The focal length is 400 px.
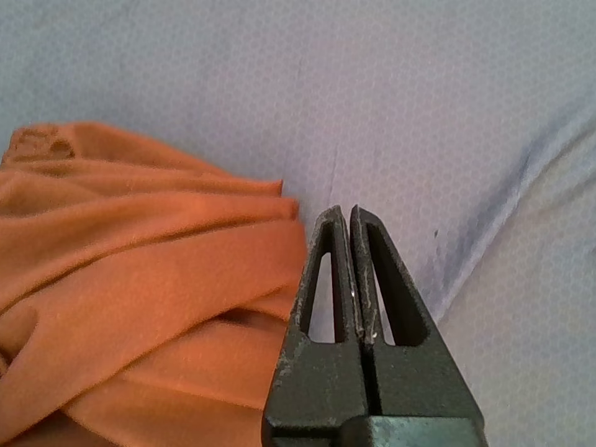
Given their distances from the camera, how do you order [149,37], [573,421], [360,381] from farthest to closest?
[149,37]
[573,421]
[360,381]

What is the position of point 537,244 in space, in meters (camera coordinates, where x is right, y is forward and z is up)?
(0.153, 0.246, -0.013)

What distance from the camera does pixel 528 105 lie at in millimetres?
260

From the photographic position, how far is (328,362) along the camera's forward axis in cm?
7.8

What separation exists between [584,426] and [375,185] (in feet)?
0.64

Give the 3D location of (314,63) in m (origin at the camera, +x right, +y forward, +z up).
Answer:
(0.012, 0.284, 0.115)

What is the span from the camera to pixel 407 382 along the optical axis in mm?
75

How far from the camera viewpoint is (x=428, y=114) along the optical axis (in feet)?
0.88

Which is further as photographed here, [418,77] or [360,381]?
[418,77]

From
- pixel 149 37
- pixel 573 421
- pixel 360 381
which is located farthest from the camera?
pixel 149 37

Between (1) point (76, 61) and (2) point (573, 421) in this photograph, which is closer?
(2) point (573, 421)

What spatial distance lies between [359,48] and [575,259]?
0.20 metres

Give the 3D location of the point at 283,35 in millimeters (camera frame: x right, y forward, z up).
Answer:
(-11, 290, 137)

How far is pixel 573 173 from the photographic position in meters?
0.25

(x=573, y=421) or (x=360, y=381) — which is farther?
(x=573, y=421)

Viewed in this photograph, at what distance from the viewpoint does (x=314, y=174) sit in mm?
273

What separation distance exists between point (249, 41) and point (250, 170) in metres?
0.10

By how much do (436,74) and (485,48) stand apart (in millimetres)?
39

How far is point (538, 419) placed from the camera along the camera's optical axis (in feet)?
0.76

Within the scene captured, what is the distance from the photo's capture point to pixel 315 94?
0.28 metres

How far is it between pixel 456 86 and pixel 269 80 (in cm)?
13.2

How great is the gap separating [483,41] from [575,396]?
23.9 centimetres

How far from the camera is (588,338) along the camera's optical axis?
236 mm
